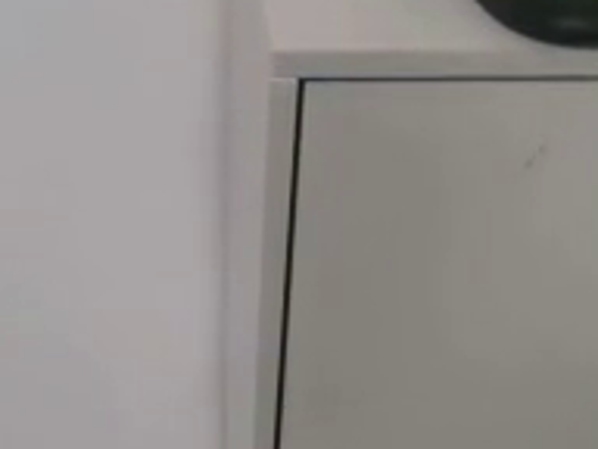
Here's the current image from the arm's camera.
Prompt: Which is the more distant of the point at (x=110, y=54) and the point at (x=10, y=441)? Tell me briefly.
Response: The more distant is the point at (x=10, y=441).

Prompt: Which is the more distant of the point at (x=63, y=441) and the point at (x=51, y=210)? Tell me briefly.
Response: That would be the point at (x=63, y=441).

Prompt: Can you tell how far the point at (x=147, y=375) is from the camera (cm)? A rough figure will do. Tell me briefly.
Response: It's roughly 63 centimeters from the lens.

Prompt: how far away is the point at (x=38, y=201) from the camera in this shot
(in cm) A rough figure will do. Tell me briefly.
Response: Roughly 54 centimeters from the viewpoint.

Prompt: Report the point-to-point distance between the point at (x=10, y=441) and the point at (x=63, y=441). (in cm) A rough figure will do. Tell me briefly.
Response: roughly 3 centimeters

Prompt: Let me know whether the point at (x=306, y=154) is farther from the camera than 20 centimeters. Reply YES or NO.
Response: YES

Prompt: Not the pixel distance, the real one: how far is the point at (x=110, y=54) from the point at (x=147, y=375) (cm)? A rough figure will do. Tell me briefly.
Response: 22 centimeters

